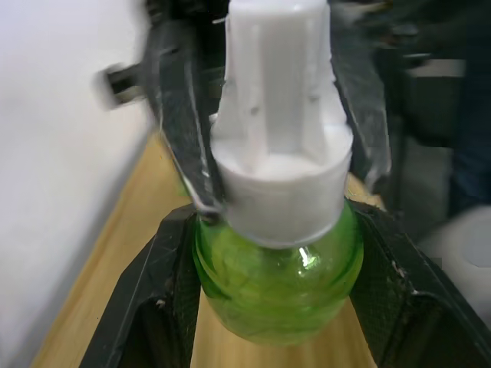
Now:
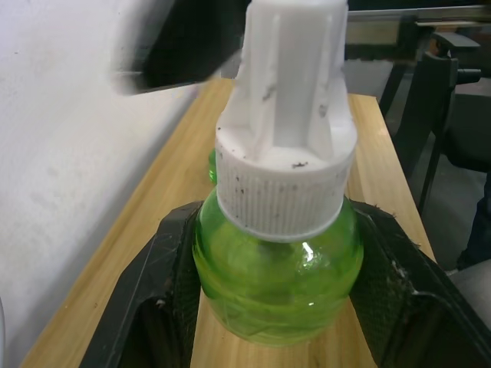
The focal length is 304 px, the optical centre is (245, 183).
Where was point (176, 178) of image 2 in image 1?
[151, 192]
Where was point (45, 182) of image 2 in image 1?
[22, 213]
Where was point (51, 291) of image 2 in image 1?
[41, 319]
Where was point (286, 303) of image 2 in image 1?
moved
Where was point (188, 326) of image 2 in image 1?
on the gripper
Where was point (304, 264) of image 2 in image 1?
moved
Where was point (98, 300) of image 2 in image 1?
[87, 318]
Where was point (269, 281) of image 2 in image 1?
moved
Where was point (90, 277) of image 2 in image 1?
[77, 297]
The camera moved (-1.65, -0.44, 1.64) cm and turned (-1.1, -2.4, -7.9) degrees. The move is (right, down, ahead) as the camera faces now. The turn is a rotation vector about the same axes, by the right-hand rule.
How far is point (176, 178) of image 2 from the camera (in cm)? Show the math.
Same point in image 1: (151, 192)
Lens distortion: small
Corrected for the turn = (151, 192) rotated by (1.1, 2.4, 7.9) degrees = (165, 174)
Shift in x = 165 - 176 = -11 px
Pixels from centre = 165 - 245 = -80 px
Depth = (focal length · move right - pixels from centre · move ahead) / shift = (304 · (-1.65) - (-80) · 1.64) / (-11) = (-501.6 - (-131.2)) / (-11) = -370.4 / (-11) = 33.7 cm
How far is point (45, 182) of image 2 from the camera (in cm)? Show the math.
Same point in image 1: (22, 213)
Lens distortion: small
Corrected for the turn = (22, 213) rotated by (1.1, 2.4, 7.9) degrees = (40, 177)
Shift in x = 40 - 45 = -5 px, too small to triangulate
Depth ≈ 26.8 cm
